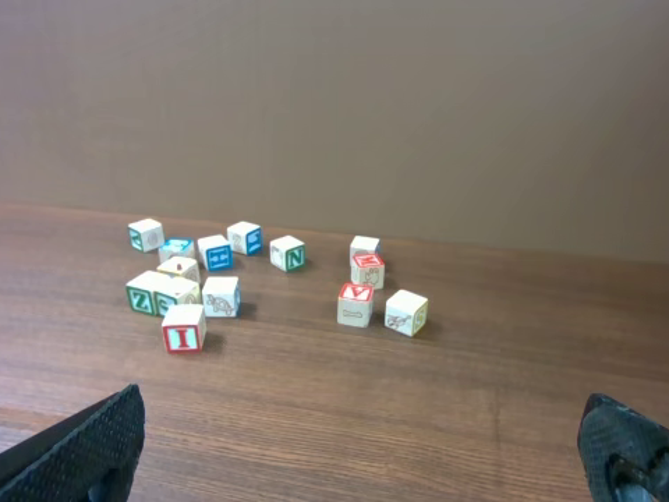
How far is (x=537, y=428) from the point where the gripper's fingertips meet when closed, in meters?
0.285

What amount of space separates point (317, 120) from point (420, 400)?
37.3 cm

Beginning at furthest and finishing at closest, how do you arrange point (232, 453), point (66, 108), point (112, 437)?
point (66, 108) > point (232, 453) > point (112, 437)

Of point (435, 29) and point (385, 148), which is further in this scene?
point (385, 148)

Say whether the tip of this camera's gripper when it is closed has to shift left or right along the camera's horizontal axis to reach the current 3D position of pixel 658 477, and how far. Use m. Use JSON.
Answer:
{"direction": "right", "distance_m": 0.045}

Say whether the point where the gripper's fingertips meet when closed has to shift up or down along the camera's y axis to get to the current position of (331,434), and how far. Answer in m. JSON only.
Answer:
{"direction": "down", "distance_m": 0.095}

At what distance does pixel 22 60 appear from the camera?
2.031 ft

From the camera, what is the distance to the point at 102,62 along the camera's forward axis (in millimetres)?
598

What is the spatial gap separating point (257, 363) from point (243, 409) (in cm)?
5.3

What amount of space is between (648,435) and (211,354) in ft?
1.206

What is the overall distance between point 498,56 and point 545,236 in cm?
23.6

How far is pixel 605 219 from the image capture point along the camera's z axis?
0.555 meters

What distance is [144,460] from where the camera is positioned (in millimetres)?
300

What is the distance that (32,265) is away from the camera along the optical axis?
539 mm

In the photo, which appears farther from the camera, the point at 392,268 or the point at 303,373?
the point at 392,268

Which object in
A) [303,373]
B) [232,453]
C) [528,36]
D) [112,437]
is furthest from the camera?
[528,36]

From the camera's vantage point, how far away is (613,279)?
522 mm

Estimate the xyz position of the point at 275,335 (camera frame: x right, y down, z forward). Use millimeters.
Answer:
(-54, 78, 423)

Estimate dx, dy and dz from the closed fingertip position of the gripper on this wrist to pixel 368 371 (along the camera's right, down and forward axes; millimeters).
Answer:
(24, 66, 284)

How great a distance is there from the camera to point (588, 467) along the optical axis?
0.290 feet

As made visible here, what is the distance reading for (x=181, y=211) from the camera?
2.203 ft

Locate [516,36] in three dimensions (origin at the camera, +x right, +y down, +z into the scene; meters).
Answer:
(0.204, -0.239, 0.491)

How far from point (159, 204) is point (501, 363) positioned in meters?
0.519

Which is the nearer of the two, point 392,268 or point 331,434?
point 331,434

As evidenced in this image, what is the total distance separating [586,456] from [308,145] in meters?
0.540

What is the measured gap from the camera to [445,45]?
0.509m

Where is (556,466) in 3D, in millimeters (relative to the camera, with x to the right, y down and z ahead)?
(149, 144, 293)
